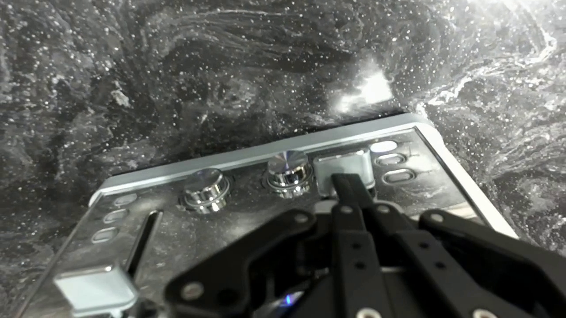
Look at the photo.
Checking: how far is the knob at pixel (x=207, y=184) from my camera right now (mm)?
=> 202 mm
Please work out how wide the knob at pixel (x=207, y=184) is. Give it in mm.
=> 28 mm
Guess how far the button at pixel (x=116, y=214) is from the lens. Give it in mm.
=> 212 mm
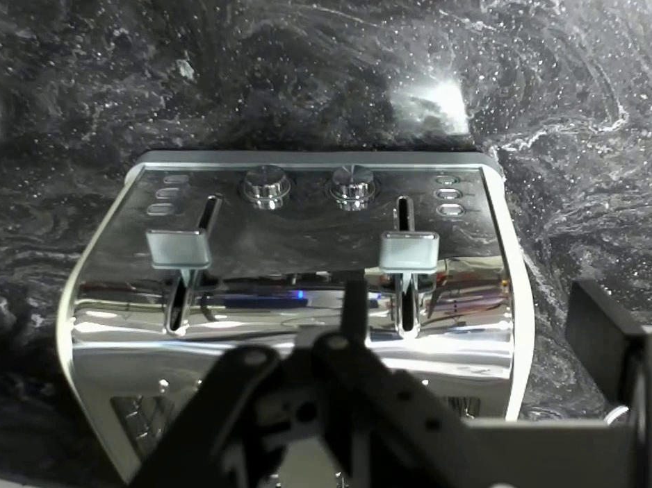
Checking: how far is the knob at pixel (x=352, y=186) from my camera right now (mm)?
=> 322 mm
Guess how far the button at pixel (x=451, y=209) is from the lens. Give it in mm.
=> 328 mm
